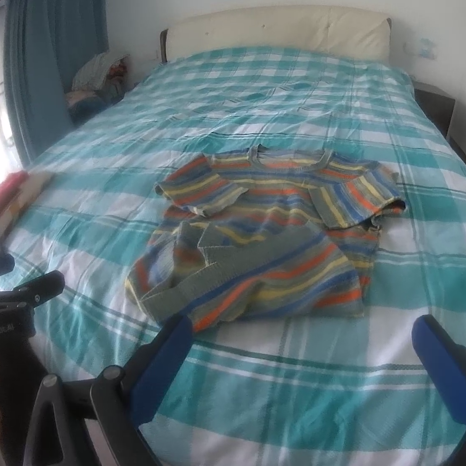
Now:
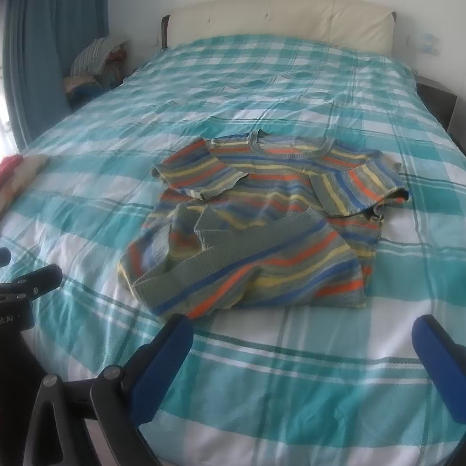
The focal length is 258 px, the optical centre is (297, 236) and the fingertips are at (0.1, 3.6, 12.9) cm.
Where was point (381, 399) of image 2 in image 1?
[381, 404]
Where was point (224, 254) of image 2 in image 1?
[227, 268]
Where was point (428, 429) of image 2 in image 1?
[427, 433]
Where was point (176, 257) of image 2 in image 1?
[181, 272]
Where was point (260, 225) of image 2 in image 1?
[260, 239]
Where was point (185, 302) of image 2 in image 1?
[191, 316]
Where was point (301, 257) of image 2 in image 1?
[301, 269]
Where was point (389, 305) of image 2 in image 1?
[387, 313]
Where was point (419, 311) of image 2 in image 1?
[417, 318]
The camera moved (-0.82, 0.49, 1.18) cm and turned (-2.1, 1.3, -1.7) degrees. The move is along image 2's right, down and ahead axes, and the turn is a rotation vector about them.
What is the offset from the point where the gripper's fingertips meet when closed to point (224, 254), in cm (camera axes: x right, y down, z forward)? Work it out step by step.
In image 1: (227, 268)
Lens distortion: small
Corrected for the turn = (227, 268) rotated by (2.1, -1.3, 1.7) degrees = (220, 256)
Shift in x = 220 - 224 = -4 px, too small to triangulate
Depth ≈ 27.4 cm
Right of the camera = (x - centre x) · depth / focal length = (224 - 297) · 27.4 / 258 = -7.8 cm
Down from the camera = (y - centre y) · depth / focal length = (254 - 236) · 27.4 / 258 = 1.9 cm
Offset = (right, down, depth) - fingertips = (-7.8, 1.9, 27.4) - (0.1, 3.6, 12.9) = (-7.9, -1.7, 14.5) cm
If I closed now, would that point be between the fingertips? no
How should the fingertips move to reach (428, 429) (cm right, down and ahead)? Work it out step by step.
In image 1: (427, 433)
Lens distortion: too large to triangulate
Depth ≈ 17.9 cm
Right of the camera ≈ 13.2 cm
Down from the camera ≈ 19.4 cm
Offset = (right, down, depth) - fingertips = (13.2, 19.4, 17.9) - (0.1, 3.6, 12.9) = (13.1, 15.8, 5.0) cm
If I closed now, would that point be between the fingertips? no
